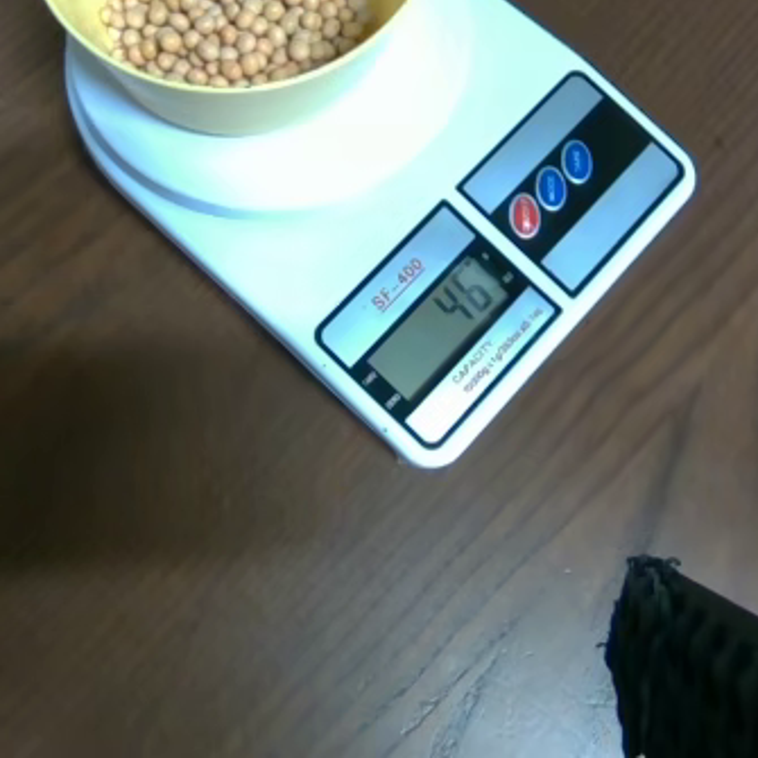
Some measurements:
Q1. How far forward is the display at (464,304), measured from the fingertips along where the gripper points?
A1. About 0.159 m.

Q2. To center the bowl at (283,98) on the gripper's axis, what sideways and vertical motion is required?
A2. 0.003 m right, 0.046 m up.

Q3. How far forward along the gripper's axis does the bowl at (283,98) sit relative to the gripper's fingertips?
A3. About 0.144 m.

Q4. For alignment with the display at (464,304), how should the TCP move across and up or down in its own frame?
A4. 0.064 m right, 0.022 m down.

